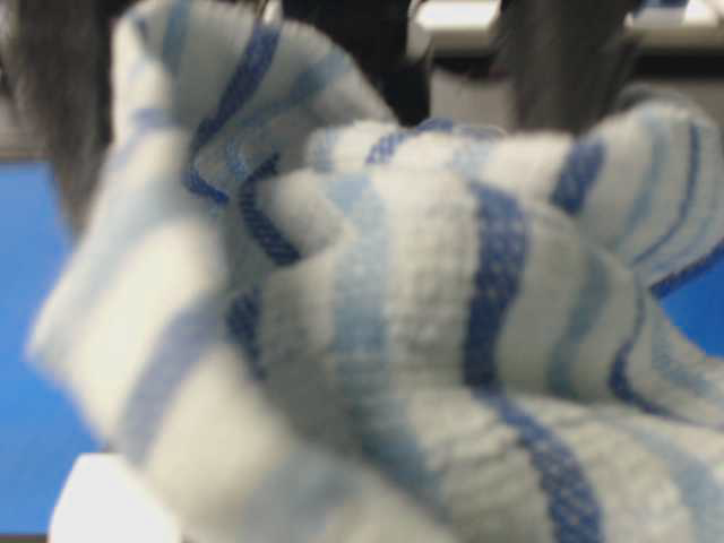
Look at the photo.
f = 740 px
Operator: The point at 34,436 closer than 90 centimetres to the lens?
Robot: Yes
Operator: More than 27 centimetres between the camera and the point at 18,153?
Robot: Yes
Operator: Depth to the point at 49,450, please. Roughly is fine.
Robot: About 39 centimetres
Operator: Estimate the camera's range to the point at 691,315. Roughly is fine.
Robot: About 46 centimetres
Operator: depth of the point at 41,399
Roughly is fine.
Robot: About 41 centimetres
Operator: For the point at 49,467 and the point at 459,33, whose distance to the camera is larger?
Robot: The point at 459,33
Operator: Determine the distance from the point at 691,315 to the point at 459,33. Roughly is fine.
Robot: About 35 centimetres
